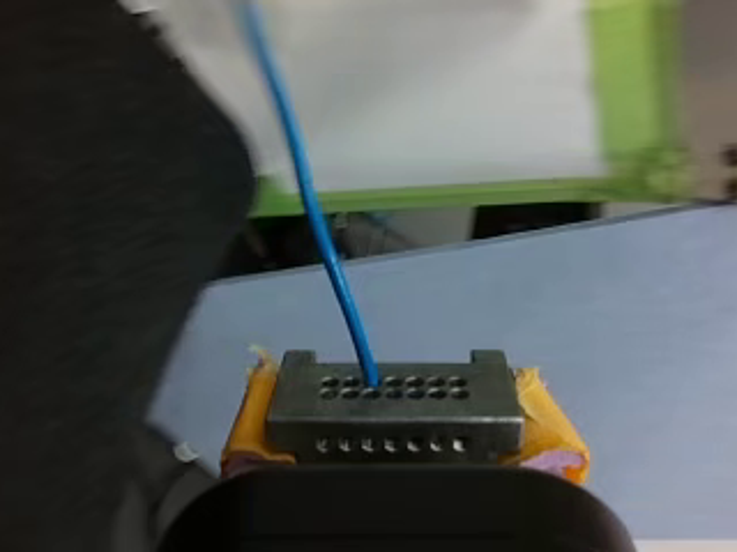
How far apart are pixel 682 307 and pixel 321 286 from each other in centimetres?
26.7

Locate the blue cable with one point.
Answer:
(328,249)

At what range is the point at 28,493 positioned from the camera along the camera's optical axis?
39.3 cm

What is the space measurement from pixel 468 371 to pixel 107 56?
39.8cm

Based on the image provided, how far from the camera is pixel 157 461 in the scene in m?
0.690

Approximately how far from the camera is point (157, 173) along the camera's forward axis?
1.557 feet

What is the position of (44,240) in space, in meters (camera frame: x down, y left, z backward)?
(-0.020, 0.186, -0.404)

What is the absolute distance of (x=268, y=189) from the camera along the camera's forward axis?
0.546 m

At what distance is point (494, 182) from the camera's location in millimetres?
476

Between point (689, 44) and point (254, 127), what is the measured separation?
28.7 centimetres

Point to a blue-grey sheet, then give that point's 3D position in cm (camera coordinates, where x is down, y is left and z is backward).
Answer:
(581, 346), at (5.6, -16.9, -54.6)

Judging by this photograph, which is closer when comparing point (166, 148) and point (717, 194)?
point (717, 194)

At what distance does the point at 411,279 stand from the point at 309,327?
3.93 inches

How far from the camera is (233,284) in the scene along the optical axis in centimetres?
53.3

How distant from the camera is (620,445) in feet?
2.140

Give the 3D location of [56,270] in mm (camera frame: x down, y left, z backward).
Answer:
(-3, 182, -410)

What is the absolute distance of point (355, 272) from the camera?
19.90 inches

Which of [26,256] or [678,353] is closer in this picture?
[26,256]

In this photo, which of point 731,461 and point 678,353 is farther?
point 731,461
